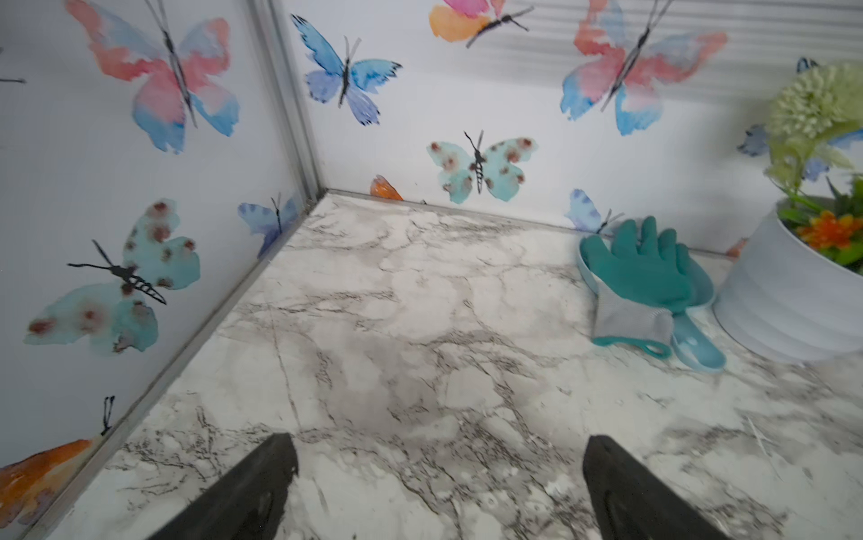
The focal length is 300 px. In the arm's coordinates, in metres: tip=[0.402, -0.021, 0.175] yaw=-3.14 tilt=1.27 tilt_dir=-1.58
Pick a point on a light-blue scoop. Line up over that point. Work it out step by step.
Light-blue scoop: at (695, 346)
Where the gripper would land: (422, 536)
Gap right in the image: about 0.238 m
Gap up in the image: about 0.119 m
Image right, in the arm's axes = (cos(yaw), sin(yaw)) = (cos(-3.14), sin(-3.14)) = (-1.000, -0.002)
Image up, in the arm's axes = (-sin(yaw), cos(yaw)) = (0.002, -1.000)
Move = gap right * image right + gap up * image up = 0.238 * (-1.000, -0.002) + 0.119 * (0.002, -1.000) = (-0.238, -0.119) m
Goal = tip + move = (0.402, -0.021) + (-0.238, -0.119) = (0.164, -0.140) m
Length of the move = sqrt((-0.238)^2 + (-0.119)^2) = 0.266 m
Lined up before moving (within 0.02 m)? 0.266 >= 0.02, so no
